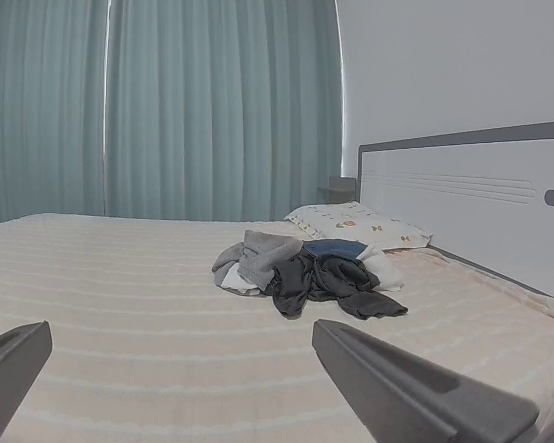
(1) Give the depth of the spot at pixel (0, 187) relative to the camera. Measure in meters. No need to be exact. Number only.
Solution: 1.5
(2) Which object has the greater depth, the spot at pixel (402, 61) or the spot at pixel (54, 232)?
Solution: spot at pixel (402, 61)
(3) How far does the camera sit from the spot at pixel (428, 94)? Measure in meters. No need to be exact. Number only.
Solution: 1.1
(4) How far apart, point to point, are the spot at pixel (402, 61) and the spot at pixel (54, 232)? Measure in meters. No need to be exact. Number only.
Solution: 1.8
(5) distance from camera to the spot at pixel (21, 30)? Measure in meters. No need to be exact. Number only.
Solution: 1.3
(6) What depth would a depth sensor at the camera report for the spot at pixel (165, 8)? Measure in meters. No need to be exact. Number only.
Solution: 1.6
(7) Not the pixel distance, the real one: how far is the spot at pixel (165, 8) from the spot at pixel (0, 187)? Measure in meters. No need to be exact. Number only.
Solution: 1.9
